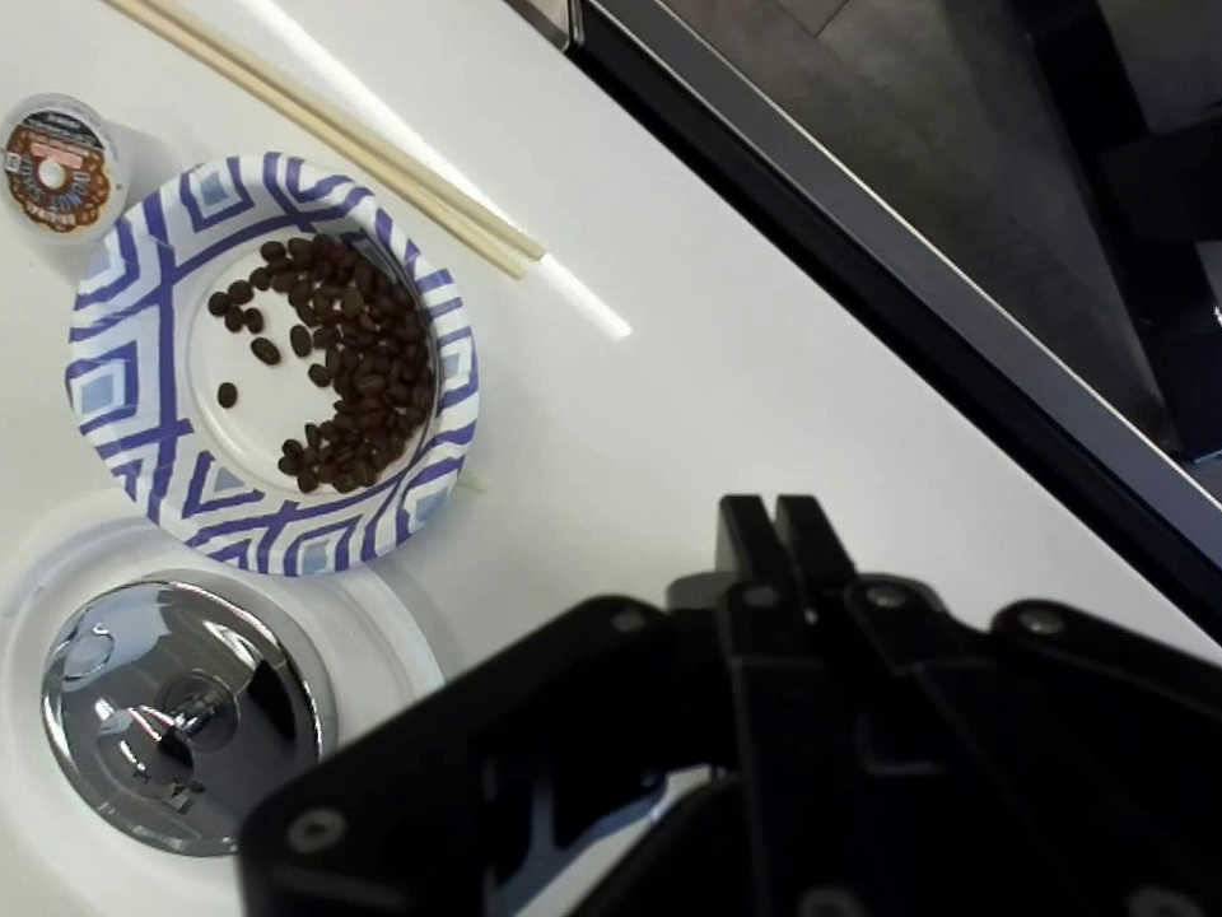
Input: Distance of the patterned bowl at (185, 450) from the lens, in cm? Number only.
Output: 36.4
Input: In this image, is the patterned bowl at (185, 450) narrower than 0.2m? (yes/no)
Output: Yes.
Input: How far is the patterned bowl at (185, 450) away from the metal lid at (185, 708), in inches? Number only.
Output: 4.5
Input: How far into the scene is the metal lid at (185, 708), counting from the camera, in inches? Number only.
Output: 15.6
